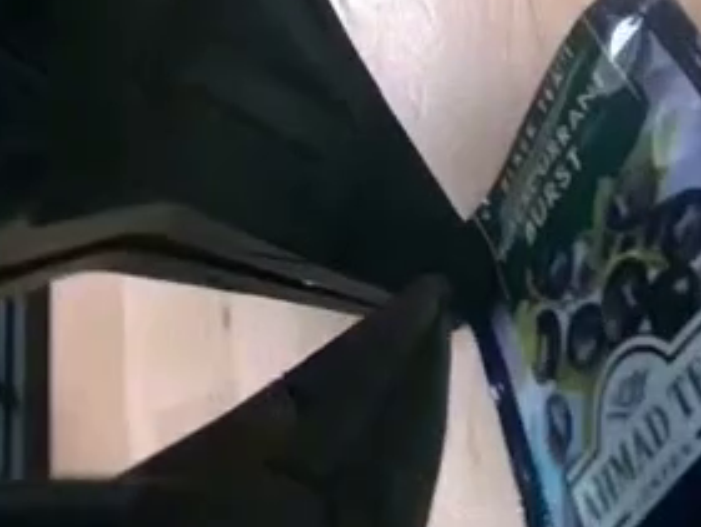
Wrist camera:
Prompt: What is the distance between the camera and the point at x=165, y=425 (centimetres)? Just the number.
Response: 18.0

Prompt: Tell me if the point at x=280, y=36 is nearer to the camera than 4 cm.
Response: no

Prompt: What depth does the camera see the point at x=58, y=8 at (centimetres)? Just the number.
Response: 9.3

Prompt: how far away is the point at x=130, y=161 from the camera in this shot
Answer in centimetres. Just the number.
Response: 10.3

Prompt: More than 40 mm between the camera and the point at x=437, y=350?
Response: yes

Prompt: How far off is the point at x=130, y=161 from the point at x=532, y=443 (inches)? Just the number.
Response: 2.4

